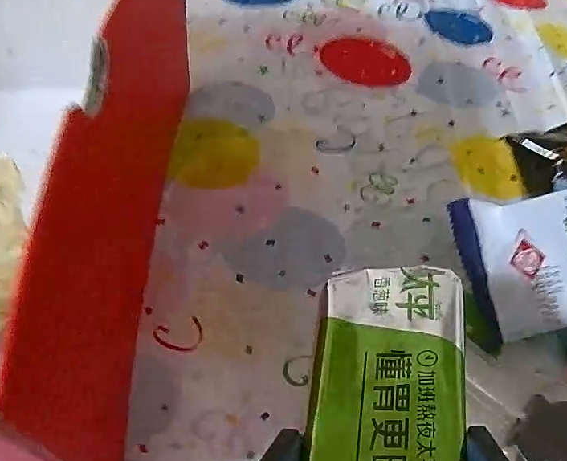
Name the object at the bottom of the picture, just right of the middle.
A packet with Chinese writing
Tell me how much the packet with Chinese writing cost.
I can't tell its price from the photo.
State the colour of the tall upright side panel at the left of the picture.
The panel is red.
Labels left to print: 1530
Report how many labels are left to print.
1530 labels
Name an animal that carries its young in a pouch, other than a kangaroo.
A wombat carries its young in a pouch.
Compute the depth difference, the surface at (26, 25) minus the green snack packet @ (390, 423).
~12.5 centimetres
